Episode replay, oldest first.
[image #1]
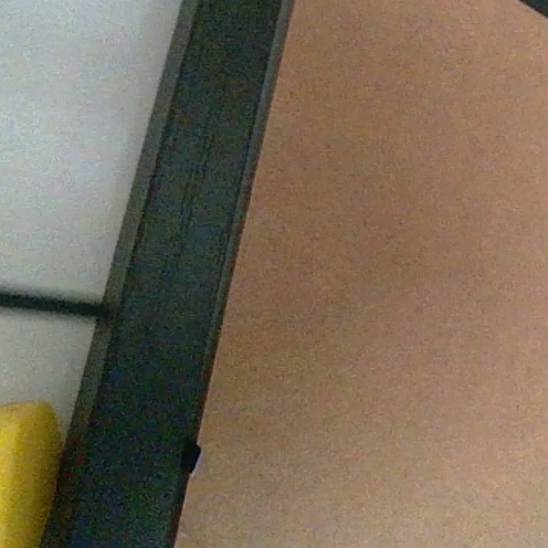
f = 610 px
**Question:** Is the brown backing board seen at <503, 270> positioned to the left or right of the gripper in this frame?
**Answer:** right

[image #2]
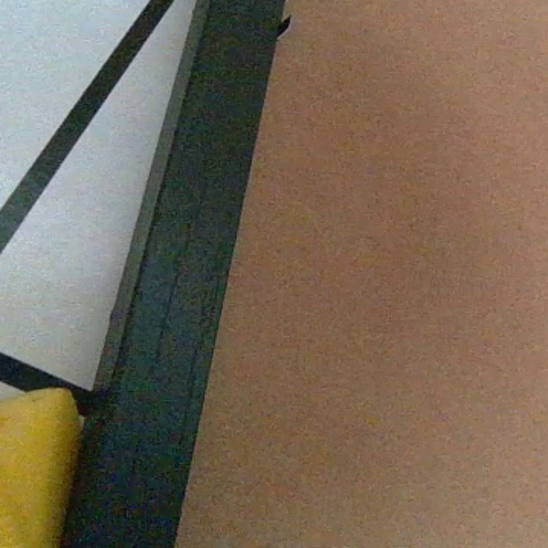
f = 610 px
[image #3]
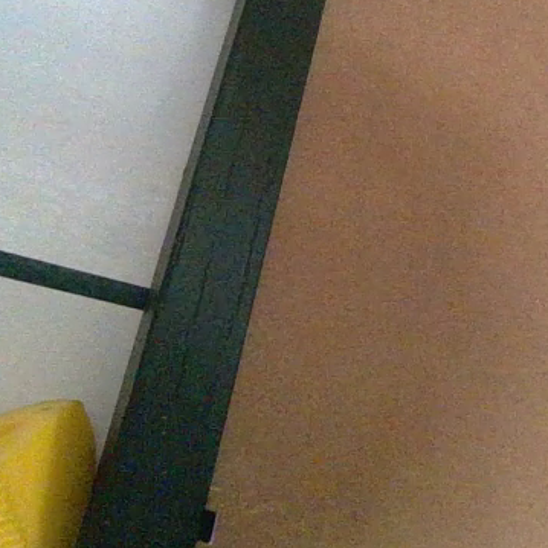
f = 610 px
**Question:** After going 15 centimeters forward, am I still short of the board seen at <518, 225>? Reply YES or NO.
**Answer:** NO

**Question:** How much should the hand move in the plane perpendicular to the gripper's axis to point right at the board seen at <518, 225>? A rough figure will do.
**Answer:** right 4 centimeters, up 0 centimeters

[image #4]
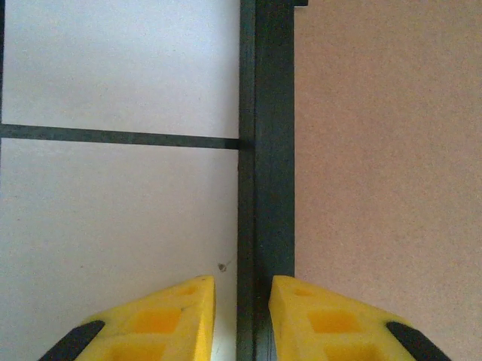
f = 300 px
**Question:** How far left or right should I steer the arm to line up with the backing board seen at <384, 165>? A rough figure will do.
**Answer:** right 6 centimeters

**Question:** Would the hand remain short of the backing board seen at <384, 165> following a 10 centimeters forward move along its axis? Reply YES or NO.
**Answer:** NO

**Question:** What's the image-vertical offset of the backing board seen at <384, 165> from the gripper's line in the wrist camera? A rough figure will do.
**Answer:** up 2 centimeters

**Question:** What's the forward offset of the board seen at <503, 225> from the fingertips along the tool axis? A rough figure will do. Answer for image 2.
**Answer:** 8 centimeters

